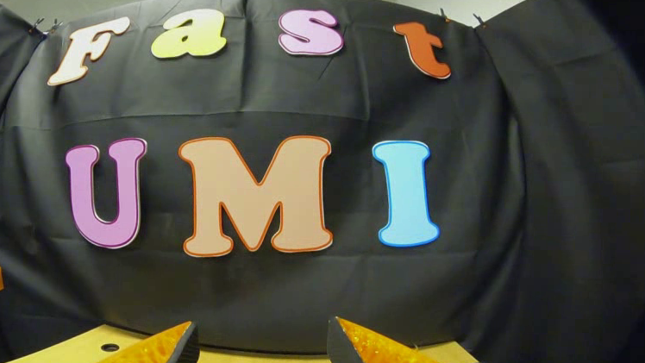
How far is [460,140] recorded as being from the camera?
0.843 meters

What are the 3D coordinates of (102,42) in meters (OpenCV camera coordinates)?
(-0.751, -0.632, 0.659)

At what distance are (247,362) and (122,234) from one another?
49.8 centimetres

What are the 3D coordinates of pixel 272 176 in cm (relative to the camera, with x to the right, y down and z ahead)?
(-12.0, -1.5, 65.6)

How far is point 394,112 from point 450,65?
1.449ft

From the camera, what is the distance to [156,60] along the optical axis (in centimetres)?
68.4

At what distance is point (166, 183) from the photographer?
59.5 centimetres

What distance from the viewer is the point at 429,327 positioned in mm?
668

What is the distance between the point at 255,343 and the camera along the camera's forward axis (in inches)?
24.01

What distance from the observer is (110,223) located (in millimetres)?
542

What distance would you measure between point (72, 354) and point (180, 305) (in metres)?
0.399

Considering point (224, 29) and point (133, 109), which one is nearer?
point (133, 109)

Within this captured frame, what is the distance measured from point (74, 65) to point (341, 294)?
1236 mm

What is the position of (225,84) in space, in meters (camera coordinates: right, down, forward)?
(-0.255, -0.314, 0.701)

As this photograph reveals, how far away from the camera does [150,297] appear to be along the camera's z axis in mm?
561

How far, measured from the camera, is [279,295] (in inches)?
24.96

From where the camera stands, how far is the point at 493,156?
0.871 meters

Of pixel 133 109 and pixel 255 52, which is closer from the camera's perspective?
pixel 133 109

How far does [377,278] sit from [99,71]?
1119mm

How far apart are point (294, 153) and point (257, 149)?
0.303 ft
